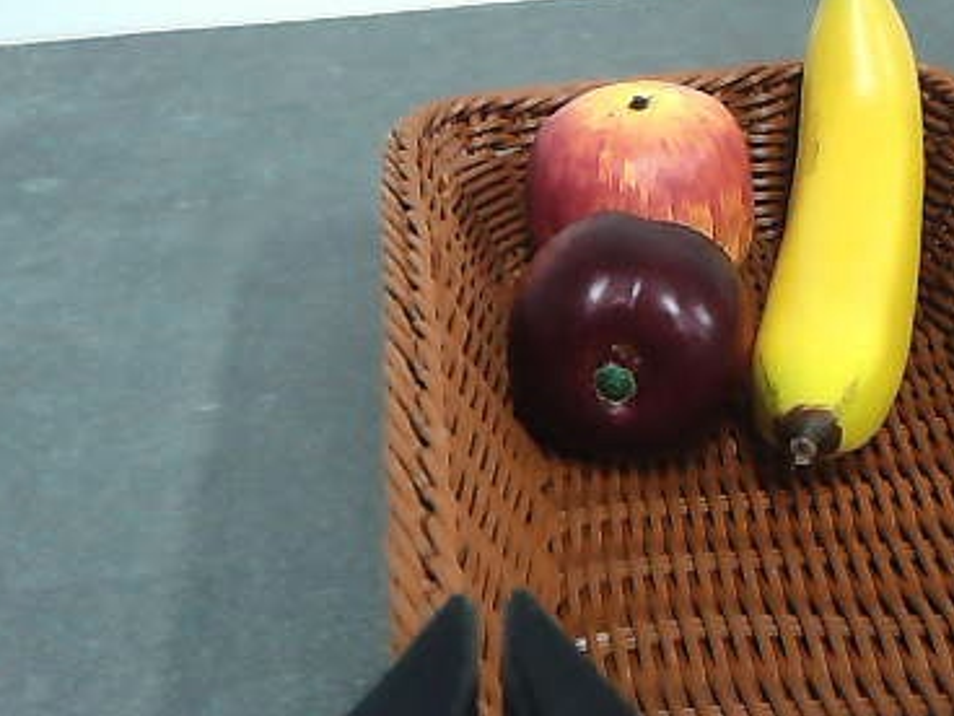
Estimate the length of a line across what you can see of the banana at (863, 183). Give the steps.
True size ≈ 3.6 cm
Edge pixels: (795, 173), (921, 192)
Apparent size = √((921 − 795)² + (192 − 173)²) = 127 px
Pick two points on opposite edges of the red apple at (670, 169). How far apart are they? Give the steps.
True size ≈ 6.3 cm
Edge pixels: (532, 157), (746, 176)
Apparent size = √((746 − 532)² + (176 − 157)²) = 215 px
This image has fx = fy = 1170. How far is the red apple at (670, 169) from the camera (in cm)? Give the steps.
Distance = focal length × true size / apparent size = 1170 × 6.3 / 215 = 34.3 cm
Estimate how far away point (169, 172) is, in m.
0.519
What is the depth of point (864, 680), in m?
0.251
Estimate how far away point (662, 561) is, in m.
0.283
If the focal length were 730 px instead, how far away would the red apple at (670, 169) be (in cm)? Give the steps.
Distance = focal length × true size / apparent size = 730 × 6.3 / 215 = 21.4 cm
